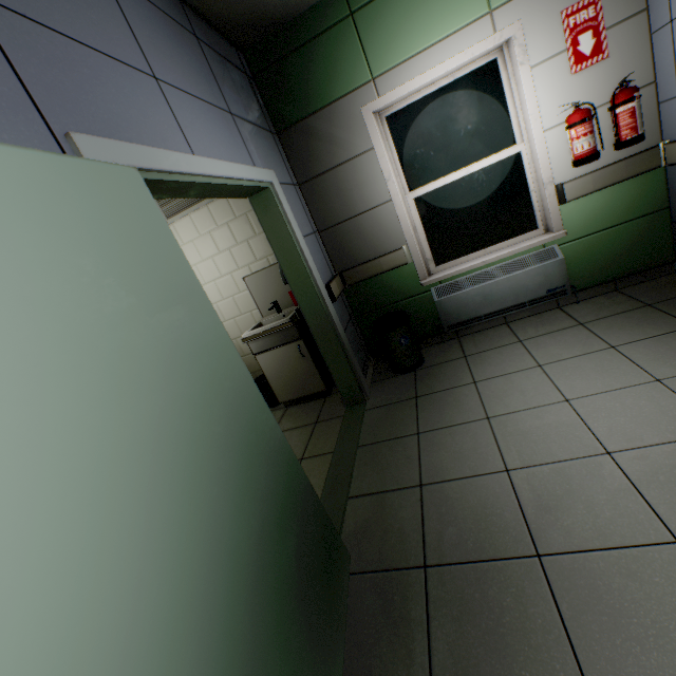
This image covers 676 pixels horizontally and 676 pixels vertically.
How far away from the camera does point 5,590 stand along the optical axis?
527mm

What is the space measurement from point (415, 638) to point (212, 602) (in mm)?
969

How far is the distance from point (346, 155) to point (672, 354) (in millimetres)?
2991

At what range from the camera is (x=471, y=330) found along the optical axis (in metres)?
3.65

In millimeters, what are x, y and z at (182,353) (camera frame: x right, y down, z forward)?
(-507, 50, 1100)

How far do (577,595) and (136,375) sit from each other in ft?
5.71

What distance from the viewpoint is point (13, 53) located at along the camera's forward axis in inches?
40.9

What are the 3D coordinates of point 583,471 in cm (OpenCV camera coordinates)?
(126, 68, 173)

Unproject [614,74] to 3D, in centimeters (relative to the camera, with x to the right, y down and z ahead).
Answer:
(219, -209, 269)

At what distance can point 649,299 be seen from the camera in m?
2.89

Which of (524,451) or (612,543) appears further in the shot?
(524,451)

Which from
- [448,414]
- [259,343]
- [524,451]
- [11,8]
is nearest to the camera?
[11,8]

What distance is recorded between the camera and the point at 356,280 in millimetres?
3641

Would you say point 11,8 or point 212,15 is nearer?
point 11,8

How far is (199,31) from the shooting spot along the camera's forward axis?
2367 millimetres

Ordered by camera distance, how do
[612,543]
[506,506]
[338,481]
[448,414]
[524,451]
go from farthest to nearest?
[448,414]
[338,481]
[524,451]
[506,506]
[612,543]

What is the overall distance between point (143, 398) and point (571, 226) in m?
3.69

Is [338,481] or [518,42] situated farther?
[518,42]

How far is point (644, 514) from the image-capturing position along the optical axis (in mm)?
1440

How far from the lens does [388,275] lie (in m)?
3.61

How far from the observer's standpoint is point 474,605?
1.39 metres

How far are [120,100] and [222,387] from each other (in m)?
1.28

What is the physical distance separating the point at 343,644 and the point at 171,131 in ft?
8.15
